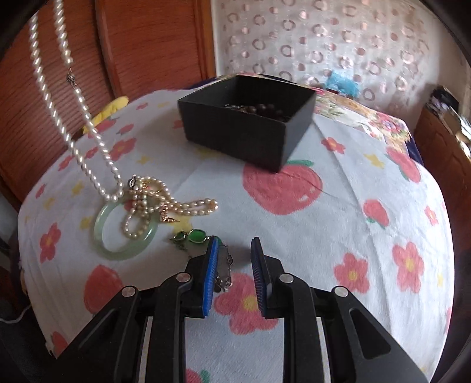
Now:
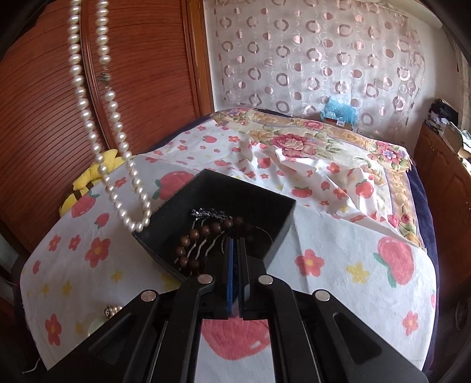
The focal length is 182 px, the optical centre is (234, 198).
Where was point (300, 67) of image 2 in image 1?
[304, 41]
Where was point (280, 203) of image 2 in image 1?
[305, 92]
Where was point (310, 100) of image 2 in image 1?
[313, 72]
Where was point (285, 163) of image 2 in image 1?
hidden
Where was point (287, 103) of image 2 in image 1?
[290, 73]
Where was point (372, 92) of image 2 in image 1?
[374, 70]
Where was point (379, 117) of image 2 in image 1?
[380, 94]
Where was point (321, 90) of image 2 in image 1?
[324, 63]
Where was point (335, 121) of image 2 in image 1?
[337, 92]
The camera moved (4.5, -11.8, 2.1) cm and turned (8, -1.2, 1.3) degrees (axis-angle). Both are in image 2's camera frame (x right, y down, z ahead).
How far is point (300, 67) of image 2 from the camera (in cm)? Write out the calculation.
Match in image 1: (304, 41)
Lens distortion: too large to triangulate
Depth ≈ 137.0 cm
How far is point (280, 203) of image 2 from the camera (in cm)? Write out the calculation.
Match in image 1: (305, 92)
Lens distortion: too large to triangulate
Depth ≈ 19.1 cm
